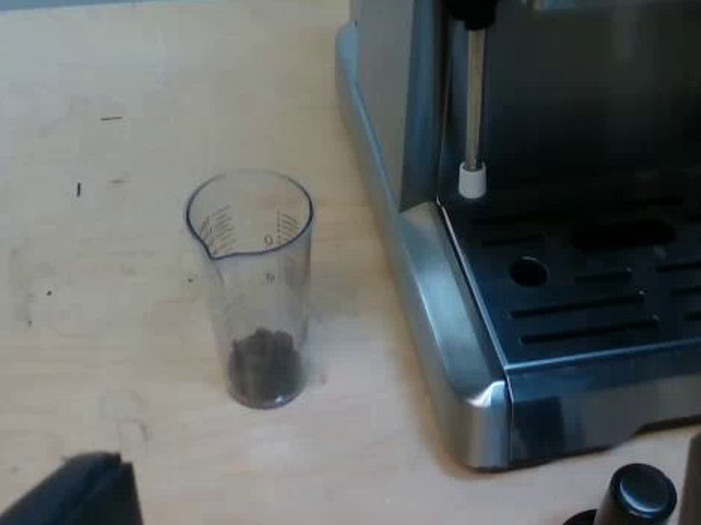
Q: Quick one: the pale wooden table at x=71, y=105 or the drip tray at x=671, y=279, which is farther out from the camera?
A: the pale wooden table
Q: Along the viewing direction, how far away is the brushed steel espresso machine at x=596, y=377? I need it in centimetres. Round it. Spell it out.
A: thirty-nine centimetres
Q: Out of the surface at x=237, y=440 and the surface at x=75, y=263, which one is the farther away?
A: the surface at x=75, y=263
